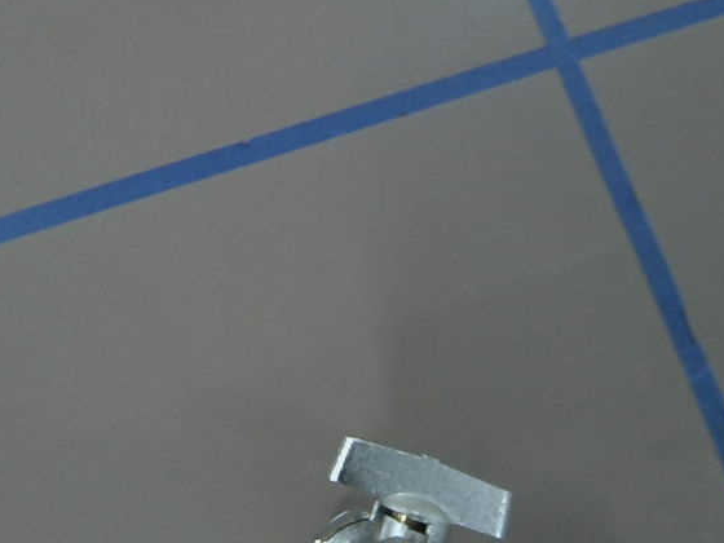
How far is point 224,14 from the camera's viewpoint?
25.5cm

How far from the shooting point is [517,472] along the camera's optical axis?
231 millimetres

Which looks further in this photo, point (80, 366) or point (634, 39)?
point (634, 39)

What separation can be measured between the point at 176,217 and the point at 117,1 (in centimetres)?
9.9

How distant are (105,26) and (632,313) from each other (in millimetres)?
248

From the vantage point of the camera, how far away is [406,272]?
0.790ft

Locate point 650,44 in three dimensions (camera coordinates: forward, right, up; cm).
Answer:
(26.2, 12.3, 9.7)

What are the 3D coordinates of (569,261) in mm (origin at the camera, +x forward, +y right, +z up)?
(245, 84, 4)

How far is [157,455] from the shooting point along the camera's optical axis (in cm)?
22.6

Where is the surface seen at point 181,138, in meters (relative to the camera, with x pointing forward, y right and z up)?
(0.245, -0.074, 0.054)

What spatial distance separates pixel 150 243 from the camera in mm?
238

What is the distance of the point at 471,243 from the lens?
244 mm

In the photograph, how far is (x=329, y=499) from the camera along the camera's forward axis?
227mm

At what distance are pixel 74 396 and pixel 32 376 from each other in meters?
0.018

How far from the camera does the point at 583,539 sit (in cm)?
22.9

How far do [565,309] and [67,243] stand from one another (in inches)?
7.89

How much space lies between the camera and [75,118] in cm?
24.6

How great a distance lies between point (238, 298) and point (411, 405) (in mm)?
80

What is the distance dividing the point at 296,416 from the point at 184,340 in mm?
53

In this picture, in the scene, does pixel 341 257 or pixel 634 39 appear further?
pixel 634 39
